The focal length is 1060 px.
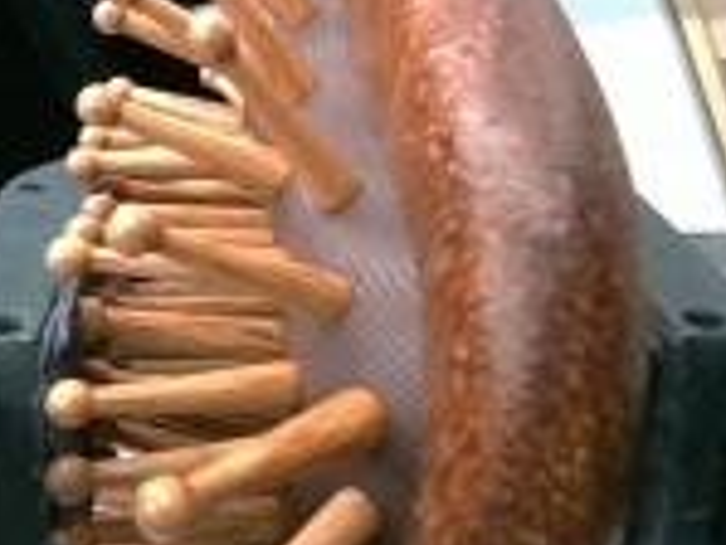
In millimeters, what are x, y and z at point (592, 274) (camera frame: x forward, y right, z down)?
(66, 13, 0)

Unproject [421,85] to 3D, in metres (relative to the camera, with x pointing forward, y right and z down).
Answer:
(0.073, 0.004, -0.013)

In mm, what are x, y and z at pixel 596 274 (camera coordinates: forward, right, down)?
(66, 14, 0)

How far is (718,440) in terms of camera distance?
0.271ft

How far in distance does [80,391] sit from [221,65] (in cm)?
2.9

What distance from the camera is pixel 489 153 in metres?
0.068

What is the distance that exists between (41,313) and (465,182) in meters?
0.032

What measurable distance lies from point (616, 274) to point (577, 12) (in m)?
1.439

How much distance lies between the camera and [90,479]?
0.077 metres

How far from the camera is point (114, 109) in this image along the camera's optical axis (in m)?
0.089

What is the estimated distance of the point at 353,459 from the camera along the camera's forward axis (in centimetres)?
7.9

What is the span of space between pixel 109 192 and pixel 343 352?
2.7cm

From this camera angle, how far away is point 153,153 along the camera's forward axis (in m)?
0.092

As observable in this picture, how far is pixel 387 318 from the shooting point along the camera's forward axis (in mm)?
79

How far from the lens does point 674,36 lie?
140.3cm

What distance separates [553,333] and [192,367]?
33 millimetres

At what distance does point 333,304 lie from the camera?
81mm
